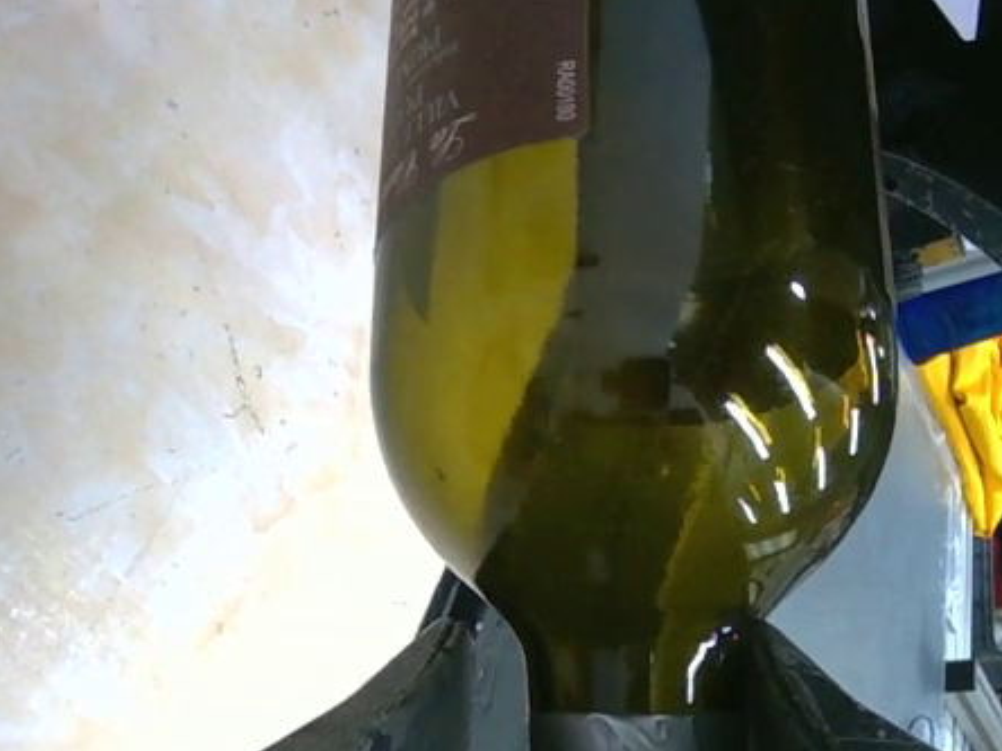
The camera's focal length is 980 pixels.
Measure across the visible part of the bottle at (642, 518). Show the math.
True size ≈ 5.6 cm
Edges: (416, 518), (851, 518)
Apparent size = 851 - 416 = 435 px
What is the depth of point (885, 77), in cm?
18.4
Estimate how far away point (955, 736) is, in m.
0.80
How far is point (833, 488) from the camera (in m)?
0.12
